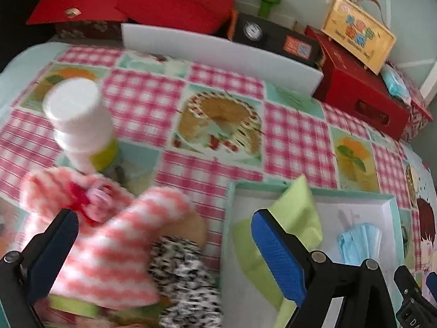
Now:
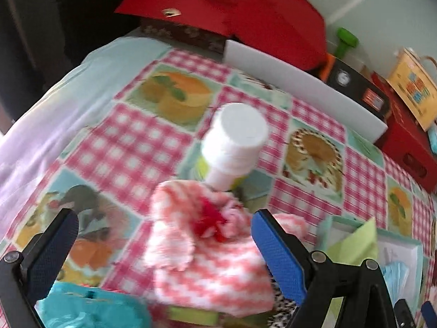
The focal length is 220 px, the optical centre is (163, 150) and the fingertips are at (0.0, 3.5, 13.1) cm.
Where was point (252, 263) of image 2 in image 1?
[105, 246]
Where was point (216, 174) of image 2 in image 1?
[70, 155]
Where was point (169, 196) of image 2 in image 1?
[35, 185]
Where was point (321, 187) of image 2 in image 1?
[228, 152]
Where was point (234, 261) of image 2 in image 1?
[86, 244]
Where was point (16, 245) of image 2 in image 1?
out of view
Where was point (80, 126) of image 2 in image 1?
out of view
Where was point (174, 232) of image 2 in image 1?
[39, 219]
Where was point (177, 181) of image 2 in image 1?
[46, 170]
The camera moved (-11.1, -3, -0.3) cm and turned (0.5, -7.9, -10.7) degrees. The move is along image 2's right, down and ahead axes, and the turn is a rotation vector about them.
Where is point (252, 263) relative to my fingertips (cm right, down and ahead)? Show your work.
Same point in image 1: (105, 246)
Lens distortion: too large to triangulate
Depth by eye: about 15.3 cm
Right of the camera: about 7.4 cm
Down from the camera: about 9.3 cm
From the fingertips = (right, down, depth) - fingertips = (7.4, 9.3, 15.3) - (0.0, 3.5, 13.1) = (7.4, 5.8, 2.2) cm
Between the fingers? no
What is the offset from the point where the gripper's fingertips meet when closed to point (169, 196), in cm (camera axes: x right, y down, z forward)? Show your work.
Same point in image 1: (35, 185)
Lens distortion: too large to triangulate
Depth by eye: about 20.9 cm
Right of the camera = (x - centre x) * depth / focal length = (169 - 163) * 20.9 / 220 = 0.6 cm
Down from the camera = (y - centre y) * depth / focal length = (196 - 150) * 20.9 / 220 = 4.4 cm
From the fingertips = (right, down, depth) - fingertips = (0.6, 4.4, 20.9) - (0.0, 3.5, 13.1) = (0.6, 0.9, 7.8) cm
Between the fingers? no
